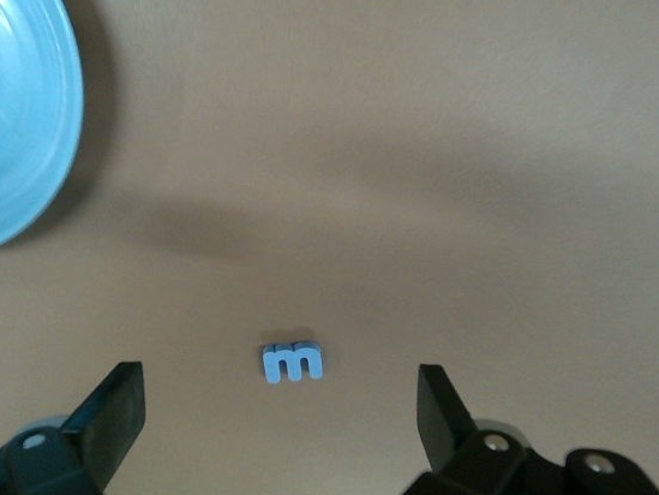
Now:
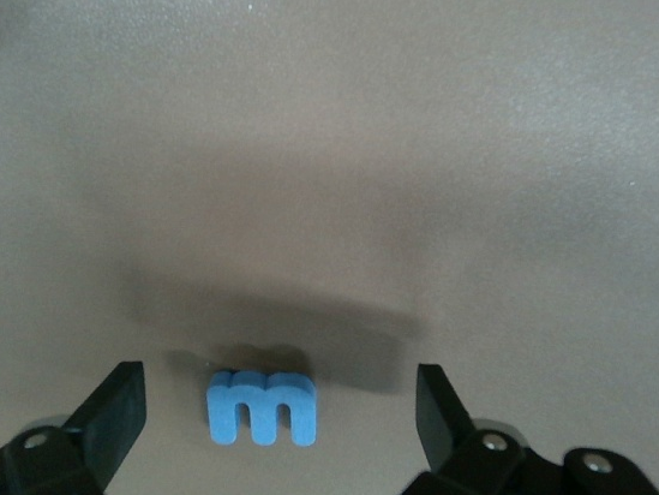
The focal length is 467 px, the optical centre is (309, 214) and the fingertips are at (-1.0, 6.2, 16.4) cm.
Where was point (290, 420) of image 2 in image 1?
[308, 366]
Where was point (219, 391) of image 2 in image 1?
[269, 355]
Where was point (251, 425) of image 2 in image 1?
[288, 371]
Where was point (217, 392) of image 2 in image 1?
[268, 355]
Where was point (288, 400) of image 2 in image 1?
[306, 355]
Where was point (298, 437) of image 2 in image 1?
[313, 375]
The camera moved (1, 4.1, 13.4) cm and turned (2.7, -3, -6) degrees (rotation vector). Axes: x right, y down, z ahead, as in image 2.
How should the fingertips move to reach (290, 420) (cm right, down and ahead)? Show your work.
Match in image 1: (308, 366)
Lens distortion: small
Without the rotation = (308, 366) rotated by (-2.7, 3, 6) degrees = (315, 391)
Disparity in y = 391 − 420 = -29 px
Pixels from centre = 391 − 214 = 177 px
Depth = (focal length × move down − pixels from centre × move ahead) / disparity = (467 × 4.1 − 177 × 13.4) / (-29) = (1914.7 − 2371.8) / (-29) = -457.1 / (-29) = 15.8 cm
Right of the camera = (x − centre x) × depth / focal length = (290 − 309) × 15.8 / 467 = -0.6 cm
Down from the camera = (y − centre y) × depth / focal length = (420 − 214) × 15.8 / 467 = 7.0 cm
From the fingertips = (right, down, depth) − fingertips = (-0.6, 7.0, 15.8) − (-1.0, 6.2, 16.4) = (0.4, 0.8, -0.6) cm
Would closing now pinch that exact spot? yes
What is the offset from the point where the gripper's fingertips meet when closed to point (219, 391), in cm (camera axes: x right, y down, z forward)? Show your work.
Match in image 1: (269, 355)
Lens distortion: small
Without the rotation = (269, 355) rotated by (-2.7, 3, 6) degrees = (277, 375)
Disparity in x = 277 − 219 = 58 px
Pixels from centre = 277 − 309 = -32 px
Depth = (focal length × move right − pixels from centre × move ahead) / disparity = (467 × 1 − (-32) × 13.4) / 58 = (467 − (-428.8)) / 58 = 895.8 / 58 = 15.4 cm
Right of the camera = (x − centre x) × depth / focal length = (219 − 309) × 15.4 / 467 = -3.0 cm
Down from the camera = (y − centre y) × depth / focal length = (391 − 214) × 15.4 / 467 = 5.8 cm
From the fingertips = (right, down, depth) − fingertips = (-3.0, 5.8, 15.4) − (-1.0, 6.2, 16.4) = (-2.0, -0.4, -1.0) cm
Would closing now pinch that exact spot? yes
